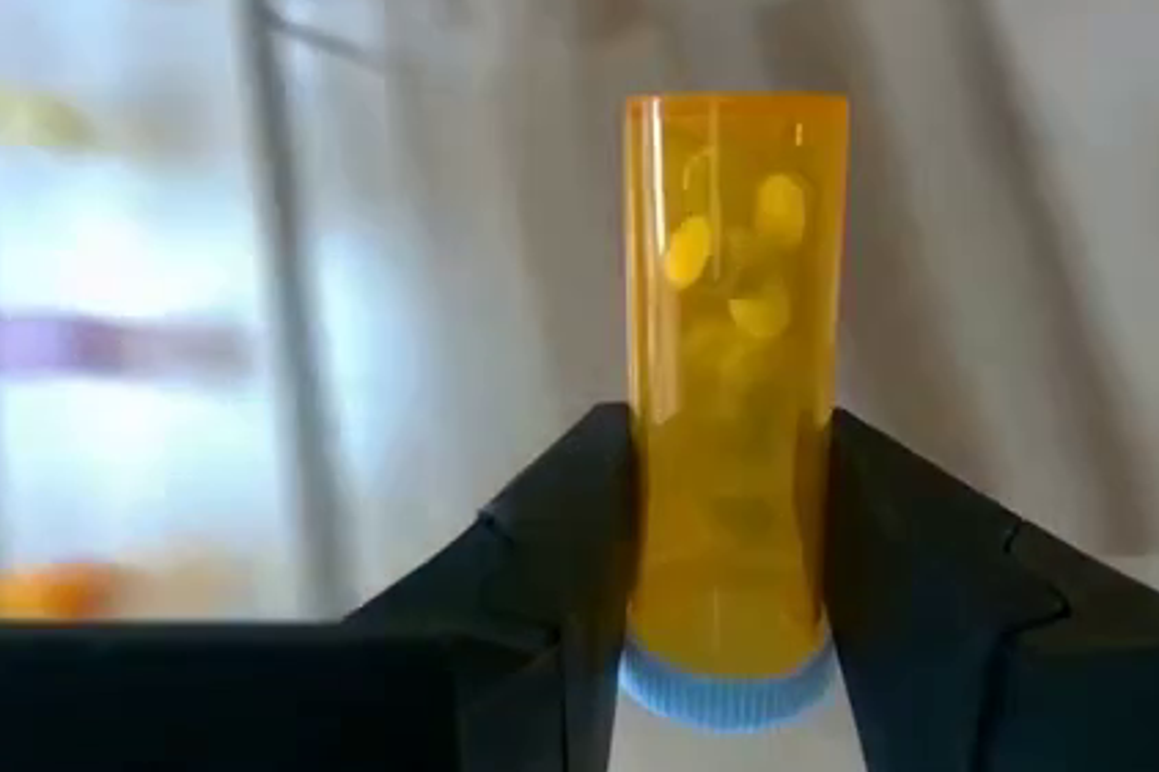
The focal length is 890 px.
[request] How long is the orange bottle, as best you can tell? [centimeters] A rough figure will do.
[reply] About 6 centimeters, I think.
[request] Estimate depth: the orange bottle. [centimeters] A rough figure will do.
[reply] It's about 9 centimeters away.
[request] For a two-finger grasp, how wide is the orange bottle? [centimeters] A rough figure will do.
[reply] Something like 2 centimeters.
